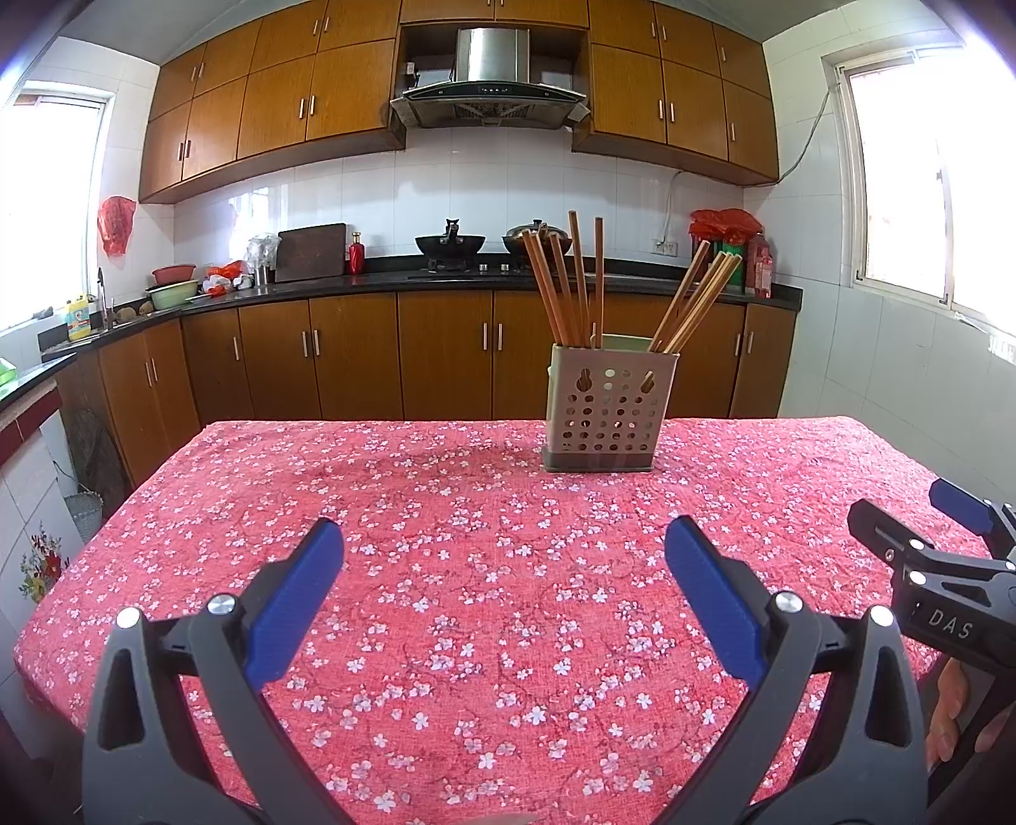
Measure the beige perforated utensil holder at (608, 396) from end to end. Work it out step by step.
Actual span ~ 15.5 cm
Endpoints: (605, 470), (615, 335)
Apparent span = sqrt((615 - 605)**2 + (470 - 335)**2) = 135 px
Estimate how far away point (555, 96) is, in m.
1.280
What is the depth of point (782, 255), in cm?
162.6
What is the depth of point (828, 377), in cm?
139.7
